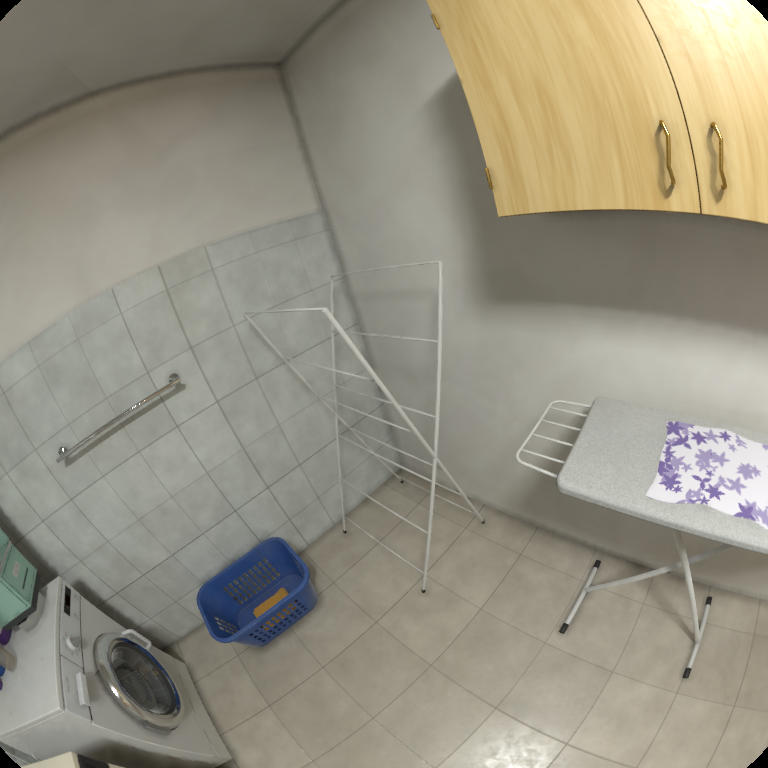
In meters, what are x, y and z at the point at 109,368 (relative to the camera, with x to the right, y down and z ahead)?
(-1.007, -0.057, 0.863)

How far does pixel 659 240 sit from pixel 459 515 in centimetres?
152.9

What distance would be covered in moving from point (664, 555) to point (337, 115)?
2.290 meters

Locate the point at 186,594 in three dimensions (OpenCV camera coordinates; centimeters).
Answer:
(-99.8, 106.4, 114.3)

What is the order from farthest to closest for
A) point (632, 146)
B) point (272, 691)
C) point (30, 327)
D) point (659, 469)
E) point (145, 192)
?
point (272, 691)
point (145, 192)
point (30, 327)
point (659, 469)
point (632, 146)

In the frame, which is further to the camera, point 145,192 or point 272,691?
point 272,691

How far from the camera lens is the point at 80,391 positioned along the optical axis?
2.586 ft

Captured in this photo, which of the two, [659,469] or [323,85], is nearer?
[659,469]

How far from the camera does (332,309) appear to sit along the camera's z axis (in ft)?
4.501

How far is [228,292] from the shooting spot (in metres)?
1.142

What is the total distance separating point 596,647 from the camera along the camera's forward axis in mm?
735

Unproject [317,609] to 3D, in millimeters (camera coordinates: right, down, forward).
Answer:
(-323, 1097, 1258)

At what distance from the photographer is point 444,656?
3.069ft

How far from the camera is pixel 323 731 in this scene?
2.274ft

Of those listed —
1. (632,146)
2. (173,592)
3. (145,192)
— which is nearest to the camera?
(632,146)

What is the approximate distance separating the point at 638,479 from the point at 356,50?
63.23 inches

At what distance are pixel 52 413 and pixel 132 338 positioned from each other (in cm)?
44.7

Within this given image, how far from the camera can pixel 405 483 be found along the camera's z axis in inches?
75.34

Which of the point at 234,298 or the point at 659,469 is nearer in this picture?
the point at 659,469

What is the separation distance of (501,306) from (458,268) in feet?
0.650

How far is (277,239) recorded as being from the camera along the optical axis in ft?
4.042

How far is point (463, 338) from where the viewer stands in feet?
3.847

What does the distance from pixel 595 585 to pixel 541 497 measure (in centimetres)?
50.5
